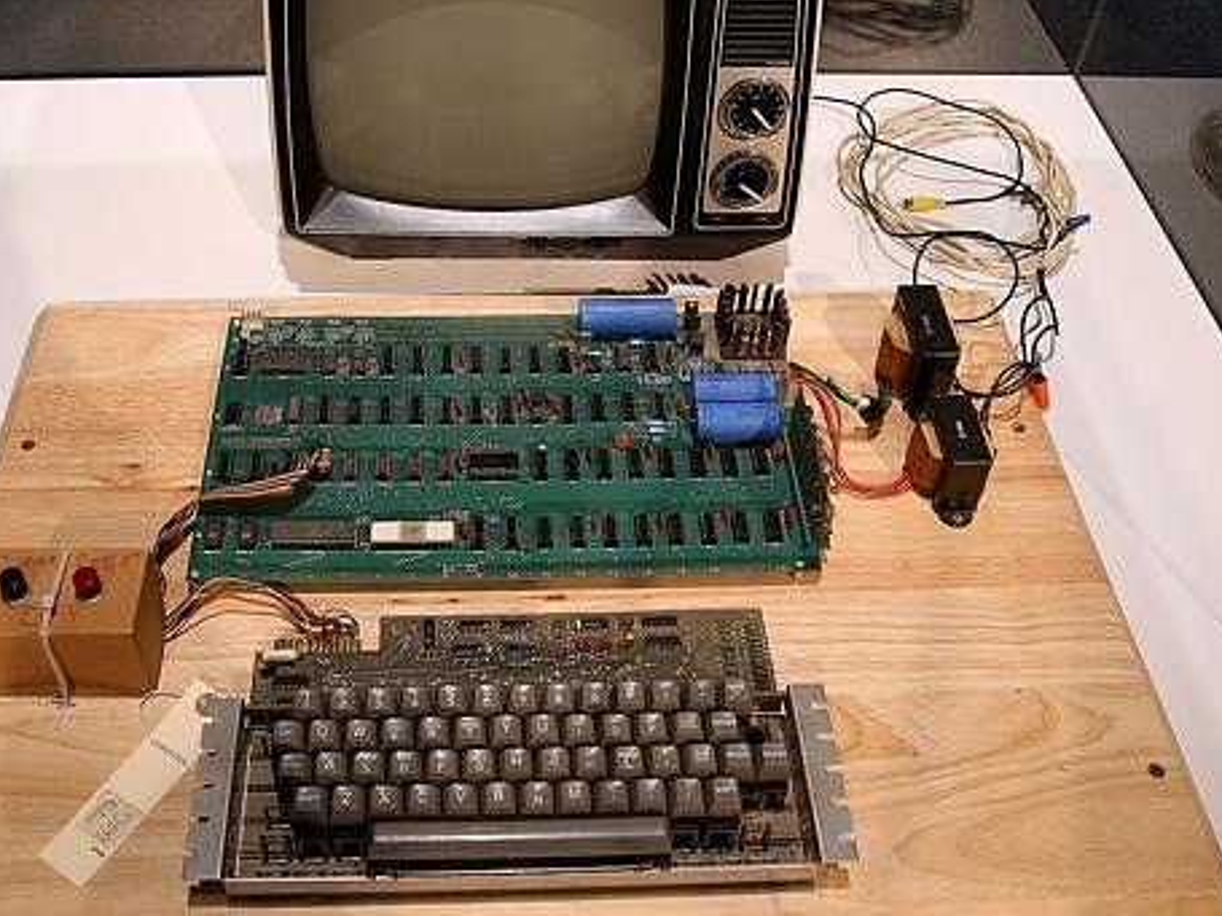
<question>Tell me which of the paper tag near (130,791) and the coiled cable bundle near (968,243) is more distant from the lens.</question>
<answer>The coiled cable bundle.</answer>
